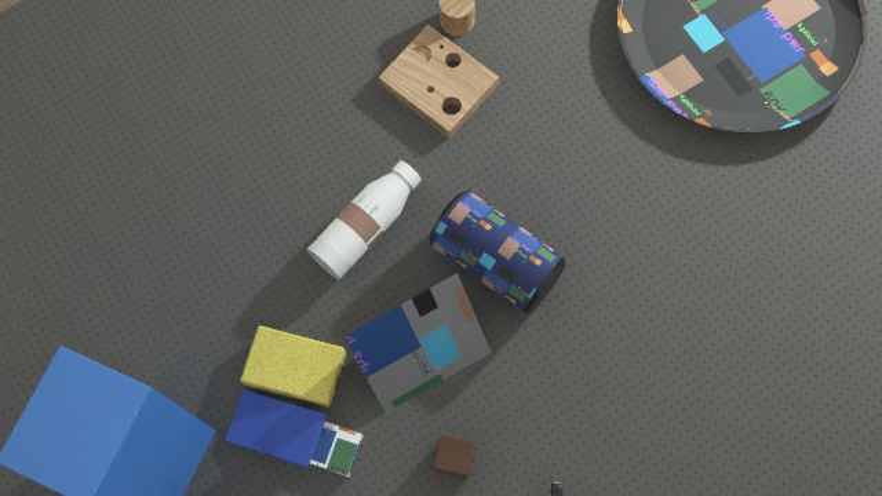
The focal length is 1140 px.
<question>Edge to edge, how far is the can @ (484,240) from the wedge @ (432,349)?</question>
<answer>20 mm</answer>
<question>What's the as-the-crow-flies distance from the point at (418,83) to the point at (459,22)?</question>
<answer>78 mm</answer>
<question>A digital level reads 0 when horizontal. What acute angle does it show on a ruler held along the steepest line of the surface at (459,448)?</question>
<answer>0 deg</answer>
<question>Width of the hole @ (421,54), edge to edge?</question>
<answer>22 mm</answer>
